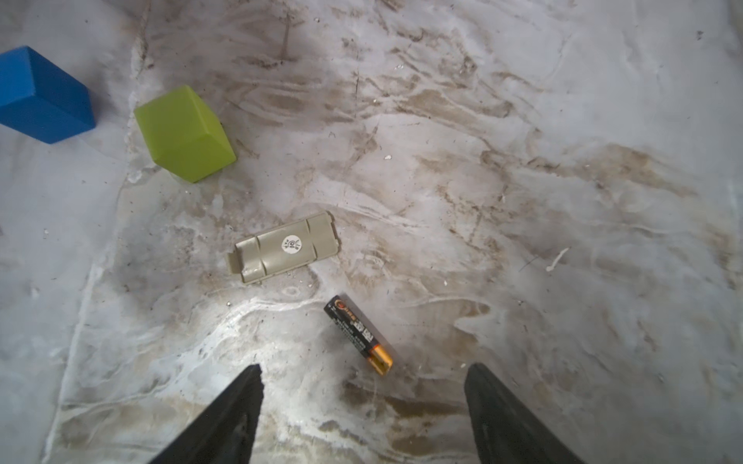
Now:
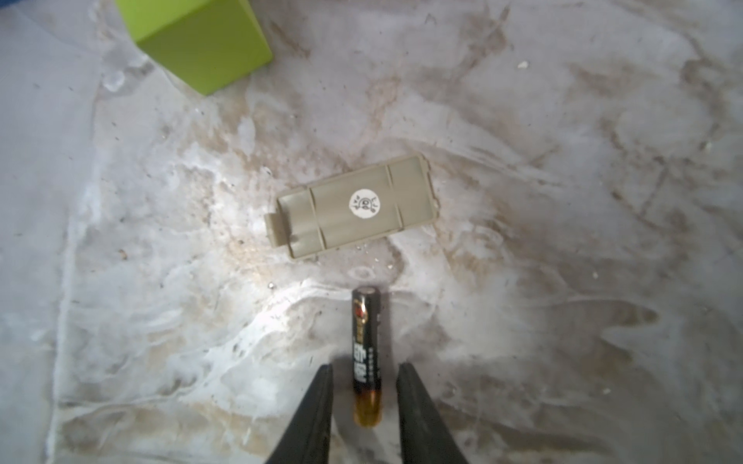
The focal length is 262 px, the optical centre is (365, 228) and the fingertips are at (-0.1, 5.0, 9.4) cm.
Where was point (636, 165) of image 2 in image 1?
[461, 212]
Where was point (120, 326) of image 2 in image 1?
[118, 341]
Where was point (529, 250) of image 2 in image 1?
[400, 269]
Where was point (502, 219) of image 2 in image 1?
[382, 249]
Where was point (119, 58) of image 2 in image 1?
[140, 163]
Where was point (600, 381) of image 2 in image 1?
[458, 358]
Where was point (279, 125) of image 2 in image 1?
[239, 198]
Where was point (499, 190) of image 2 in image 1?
[379, 231]
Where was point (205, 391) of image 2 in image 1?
[176, 387]
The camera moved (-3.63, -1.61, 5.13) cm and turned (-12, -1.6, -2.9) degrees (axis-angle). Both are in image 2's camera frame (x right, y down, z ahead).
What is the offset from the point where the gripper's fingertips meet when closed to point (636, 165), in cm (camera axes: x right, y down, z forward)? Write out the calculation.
Same point in image 1: (461, 212)
Lens distortion: small
Corrected for the turn = (461, 212) rotated by (12, 1.6, 2.9) degrees = (475, 160)
Parallax in x = 475 - 636 = -161 px
Pixels from centre = 475 - 365 = 110 px
Depth = (focal length * move right - pixels from centre * move ahead) / parallax = (262 * (-3.63) - 110 * 5.13) / (-161) = (-951.06 - 564.3) / (-161) = -1515.36 / (-161) = 9.4 cm
Right of the camera = (x - centre x) * depth / focal length = (636 - 365) * 9.4 / 262 = 9.7 cm
Down from the camera = (y - centre y) * depth / focal length = (165 - 228) * 9.4 / 262 = -2.3 cm
Offset = (right, down, depth) - fingertips = (9.7, -2.3, 9.4) - (-0.1, 5.0, 9.4) = (9.8, -7.3, 0.0) cm
Would closing now pinch that exact spot? no
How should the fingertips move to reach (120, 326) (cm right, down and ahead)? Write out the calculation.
Same point in image 1: (118, 341)
Lens distortion: small
Corrected for the turn = (118, 341) rotated by (12, 1.6, 2.9) degrees = (142, 267)
Parallax in y = 267 - 326 = -59 px
Pixels from centre = 267 - 228 = 39 px
Depth = (focal length * move down - pixels from centre * move ahead) / parallax = (262 * (-1.61) - 39 * 5.13) / (-59) = (-421.82 - 200.07) / (-59) = -621.89 / (-59) = 10.5 cm
Right of the camera ≈ -9.9 cm
Down from the camera ≈ 3.7 cm
Offset = (right, down, depth) - fingertips = (-9.9, 3.7, 10.5) - (-0.1, 5.0, 9.4) = (-9.8, -1.3, 1.1) cm
Would closing now pinch that exact spot? no
